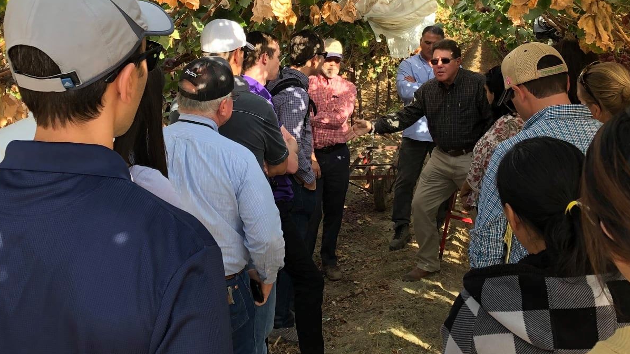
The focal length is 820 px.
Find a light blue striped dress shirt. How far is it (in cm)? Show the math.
Pixel: (226, 195)
Edges: (179, 118), (275, 282)
Size in pixels = √((275 - 179)² + (282 - 118)²) = 190 px
Actual size ≈ 71.8 cm
Distance = focal length × actual size / size in pixels = 820 × 71.8 / 190 = 309.9 cm
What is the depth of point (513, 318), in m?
2.08
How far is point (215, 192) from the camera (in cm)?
309.8
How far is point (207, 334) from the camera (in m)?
1.72
